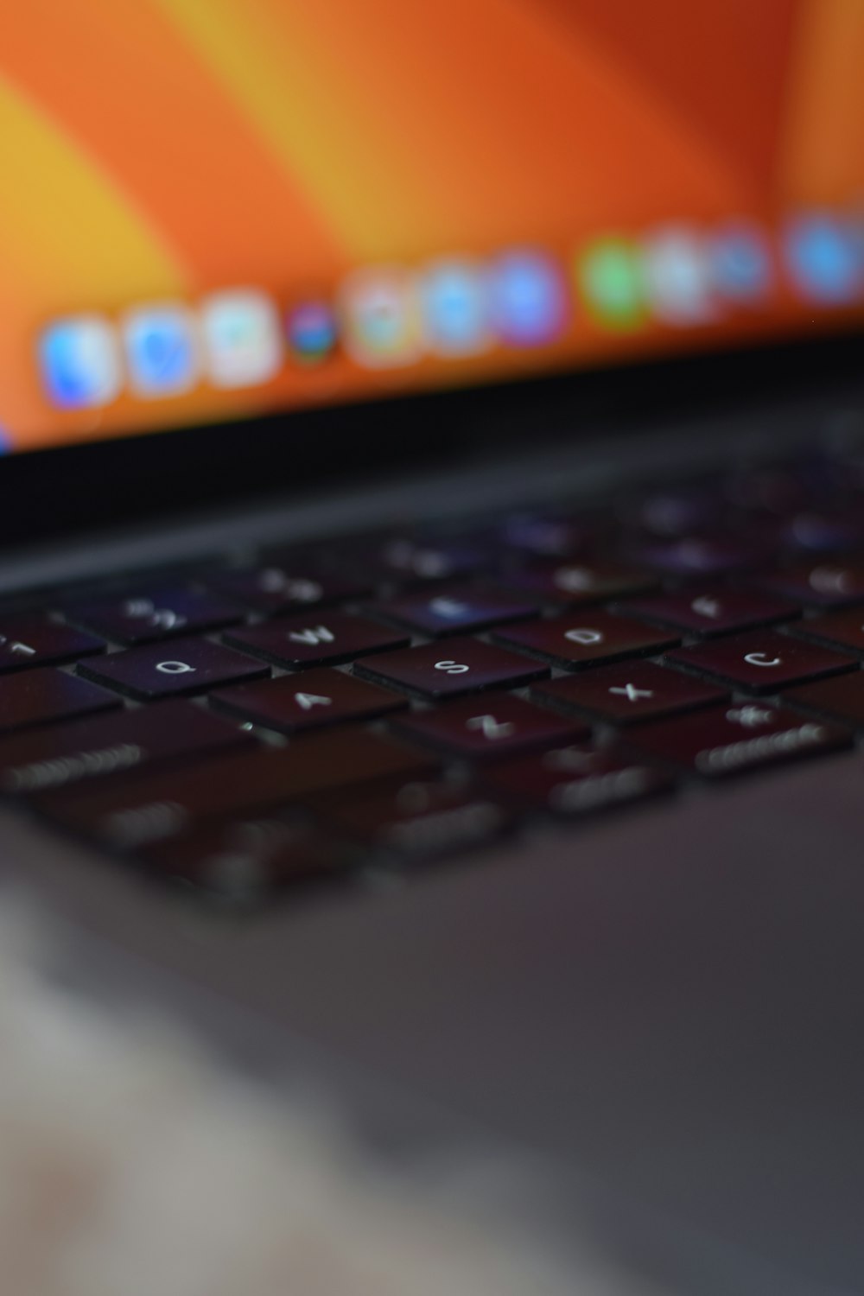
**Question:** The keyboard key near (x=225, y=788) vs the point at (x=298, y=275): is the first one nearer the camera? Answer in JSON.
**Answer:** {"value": true}

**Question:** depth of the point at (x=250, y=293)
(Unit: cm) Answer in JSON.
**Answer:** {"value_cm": 31.2}

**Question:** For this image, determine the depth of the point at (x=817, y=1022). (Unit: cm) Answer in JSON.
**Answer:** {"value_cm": 20.6}

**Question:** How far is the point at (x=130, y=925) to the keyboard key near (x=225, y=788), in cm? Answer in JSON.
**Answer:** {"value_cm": 2.1}

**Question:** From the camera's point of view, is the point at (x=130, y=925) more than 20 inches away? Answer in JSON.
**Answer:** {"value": false}

